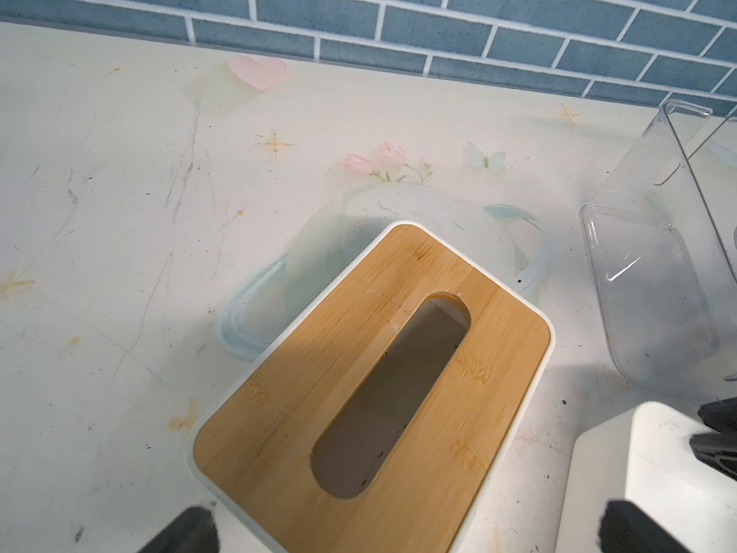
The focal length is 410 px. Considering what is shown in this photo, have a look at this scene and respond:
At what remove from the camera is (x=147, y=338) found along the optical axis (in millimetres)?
258

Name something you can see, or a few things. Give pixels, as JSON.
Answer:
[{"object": "lidded box", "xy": [375, 386]}]

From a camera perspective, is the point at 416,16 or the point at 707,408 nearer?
the point at 707,408

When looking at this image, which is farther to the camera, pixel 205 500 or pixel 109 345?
pixel 109 345

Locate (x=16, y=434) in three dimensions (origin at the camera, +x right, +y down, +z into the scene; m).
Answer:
(-0.175, 0.074, 0.225)

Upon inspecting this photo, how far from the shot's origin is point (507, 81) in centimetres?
48.3

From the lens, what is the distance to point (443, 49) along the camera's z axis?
448 millimetres

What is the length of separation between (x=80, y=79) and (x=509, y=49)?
0.411 meters

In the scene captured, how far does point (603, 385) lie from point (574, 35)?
369mm

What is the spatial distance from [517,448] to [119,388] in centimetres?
23.3

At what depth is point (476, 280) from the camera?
0.785 feet

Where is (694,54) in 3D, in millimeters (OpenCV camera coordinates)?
(397, -253, 462)

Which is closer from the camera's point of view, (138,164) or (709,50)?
(138,164)

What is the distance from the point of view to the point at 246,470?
17.7 centimetres

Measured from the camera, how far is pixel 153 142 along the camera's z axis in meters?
0.336

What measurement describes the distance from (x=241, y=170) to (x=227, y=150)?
0.075 feet

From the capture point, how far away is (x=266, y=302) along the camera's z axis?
279 mm

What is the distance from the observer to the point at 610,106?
0.470 metres
